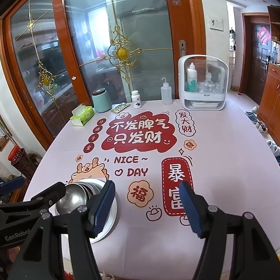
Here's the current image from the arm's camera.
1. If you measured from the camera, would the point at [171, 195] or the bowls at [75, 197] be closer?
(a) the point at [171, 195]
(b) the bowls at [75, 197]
b
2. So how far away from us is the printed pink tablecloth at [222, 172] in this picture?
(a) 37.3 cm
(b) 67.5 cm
a
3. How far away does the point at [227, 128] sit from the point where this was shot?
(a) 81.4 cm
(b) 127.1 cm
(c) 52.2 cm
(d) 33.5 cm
c
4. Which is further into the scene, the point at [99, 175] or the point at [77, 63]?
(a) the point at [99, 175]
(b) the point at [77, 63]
b
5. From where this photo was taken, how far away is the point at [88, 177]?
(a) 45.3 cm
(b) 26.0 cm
a
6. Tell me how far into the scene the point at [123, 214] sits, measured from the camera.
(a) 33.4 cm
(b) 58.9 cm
a
